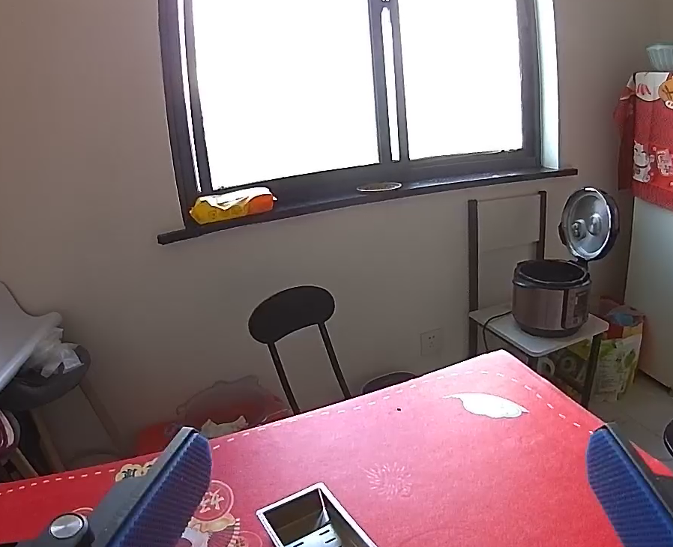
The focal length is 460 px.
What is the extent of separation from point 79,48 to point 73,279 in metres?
0.675

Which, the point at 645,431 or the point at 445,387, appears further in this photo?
the point at 645,431

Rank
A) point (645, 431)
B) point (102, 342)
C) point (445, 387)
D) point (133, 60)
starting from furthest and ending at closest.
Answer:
point (645, 431) > point (102, 342) > point (133, 60) > point (445, 387)

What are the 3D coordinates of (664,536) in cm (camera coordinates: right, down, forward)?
(6.4, 5.3, 6.4)

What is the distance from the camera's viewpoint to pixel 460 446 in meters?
0.635

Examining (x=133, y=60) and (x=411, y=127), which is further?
(x=411, y=127)

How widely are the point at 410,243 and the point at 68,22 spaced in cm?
132.7

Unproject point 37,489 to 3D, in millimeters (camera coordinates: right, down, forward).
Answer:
(-527, 353, 607)

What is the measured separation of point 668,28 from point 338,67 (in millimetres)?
1702

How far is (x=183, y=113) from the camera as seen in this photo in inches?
51.45

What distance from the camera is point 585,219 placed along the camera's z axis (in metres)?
1.513

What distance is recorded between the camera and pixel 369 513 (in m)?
0.541

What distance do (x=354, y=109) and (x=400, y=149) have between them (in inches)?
8.55

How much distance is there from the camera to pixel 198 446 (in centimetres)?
11.3

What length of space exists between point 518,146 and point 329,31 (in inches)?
36.12

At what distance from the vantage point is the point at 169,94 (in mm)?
1253

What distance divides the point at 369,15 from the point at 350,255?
0.832m

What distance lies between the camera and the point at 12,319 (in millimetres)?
1108

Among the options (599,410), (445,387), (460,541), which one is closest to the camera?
(460,541)

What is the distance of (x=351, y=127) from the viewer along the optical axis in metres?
1.529

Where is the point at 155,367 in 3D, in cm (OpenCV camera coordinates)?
(-58.6, 29.1, 138.1)

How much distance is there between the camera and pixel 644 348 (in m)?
1.730
